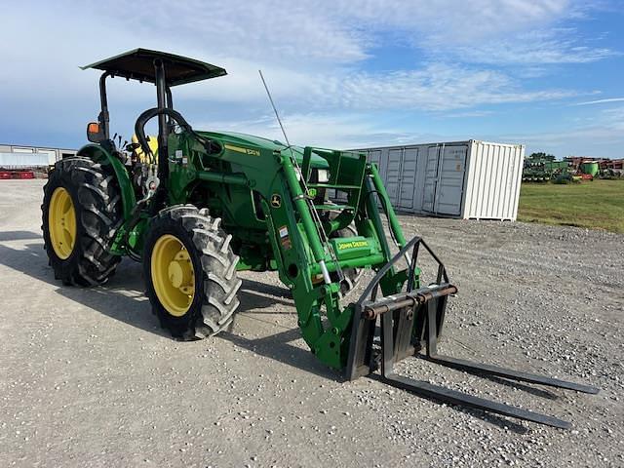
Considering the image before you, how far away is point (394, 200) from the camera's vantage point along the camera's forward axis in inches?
741

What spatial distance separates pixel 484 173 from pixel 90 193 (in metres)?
13.2

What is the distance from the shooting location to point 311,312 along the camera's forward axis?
3.84 meters

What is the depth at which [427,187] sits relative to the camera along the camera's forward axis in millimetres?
17156

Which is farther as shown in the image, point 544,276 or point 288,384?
point 544,276

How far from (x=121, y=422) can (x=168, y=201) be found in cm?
316

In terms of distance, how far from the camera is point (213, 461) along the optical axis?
9.07ft

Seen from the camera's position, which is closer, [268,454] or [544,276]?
[268,454]

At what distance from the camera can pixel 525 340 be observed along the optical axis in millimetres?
4848

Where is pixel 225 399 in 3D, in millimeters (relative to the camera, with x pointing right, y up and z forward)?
(-625, -1198, 3475)

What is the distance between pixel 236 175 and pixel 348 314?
2.07m

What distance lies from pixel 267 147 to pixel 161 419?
8.40ft

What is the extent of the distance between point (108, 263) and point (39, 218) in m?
9.07

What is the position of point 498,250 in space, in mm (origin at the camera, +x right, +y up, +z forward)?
(4011, -346, 10297)

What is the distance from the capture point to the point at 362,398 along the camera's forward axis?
3.52m

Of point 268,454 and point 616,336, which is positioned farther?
point 616,336

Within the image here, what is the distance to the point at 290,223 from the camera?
13.8 ft

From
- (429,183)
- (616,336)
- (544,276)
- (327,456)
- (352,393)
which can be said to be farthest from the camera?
(429,183)

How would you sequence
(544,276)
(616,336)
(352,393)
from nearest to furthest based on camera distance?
(352,393) < (616,336) < (544,276)

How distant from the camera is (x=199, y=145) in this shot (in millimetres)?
5266

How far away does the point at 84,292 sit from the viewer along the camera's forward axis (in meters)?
6.04

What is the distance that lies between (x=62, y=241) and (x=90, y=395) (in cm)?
384

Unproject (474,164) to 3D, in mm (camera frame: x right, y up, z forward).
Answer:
(5326, 2287, 15727)
